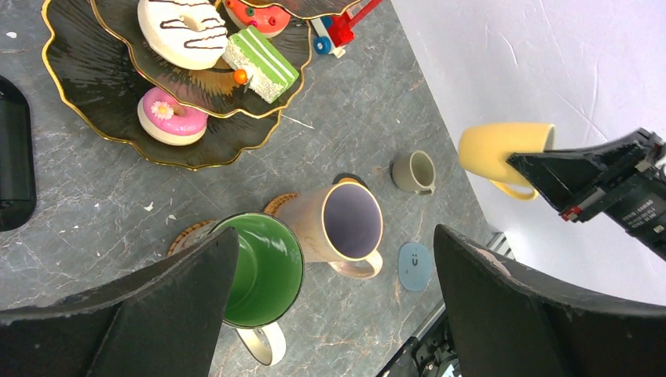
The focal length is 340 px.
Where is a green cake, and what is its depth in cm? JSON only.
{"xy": [253, 55], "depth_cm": 30.6}
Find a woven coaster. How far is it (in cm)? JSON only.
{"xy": [184, 233], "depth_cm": 37.5}
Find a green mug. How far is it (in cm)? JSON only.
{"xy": [267, 284], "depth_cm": 34.0}
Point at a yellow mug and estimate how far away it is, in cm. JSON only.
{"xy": [491, 141], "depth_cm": 42.9}
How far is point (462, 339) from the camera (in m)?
0.12
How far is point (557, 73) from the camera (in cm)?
60.3
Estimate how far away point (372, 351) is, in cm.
49.9
